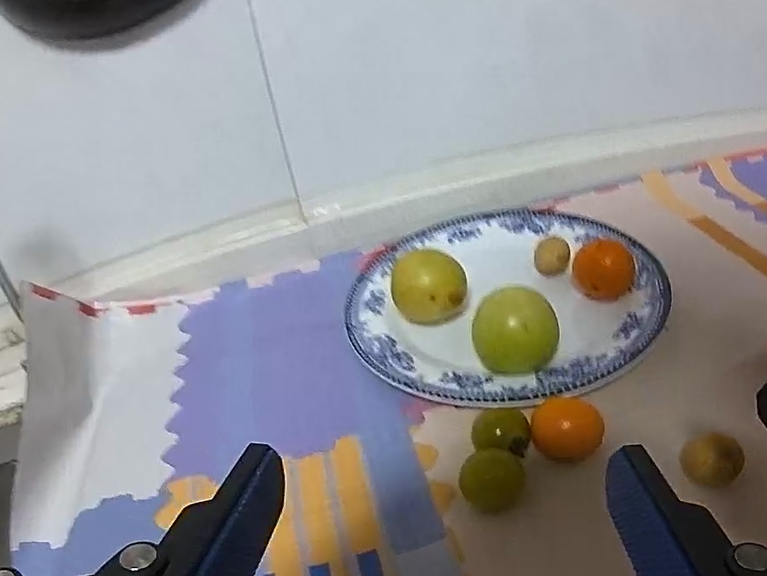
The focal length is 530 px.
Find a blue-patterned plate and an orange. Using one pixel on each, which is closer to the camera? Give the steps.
Blue-patterned plate: pixel (432, 363), depth ≈ 31.0 cm
Orange: pixel (567, 425), depth ≈ 23.6 cm
Compare the depths: 23.6 < 31.0
Answer: orange
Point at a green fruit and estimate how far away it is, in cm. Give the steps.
Location: (514, 324)
Edges: (515, 286), (515, 374)
Apparent span = 374 − 286 = 88 px
True span ≈ 4.8 cm
Depth = focal length × true span ÷ apparent span = 530 × 4.8 ÷ 88 = 28.9 cm
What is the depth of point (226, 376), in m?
0.336
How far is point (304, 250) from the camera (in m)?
0.422
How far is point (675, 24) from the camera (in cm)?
41.2
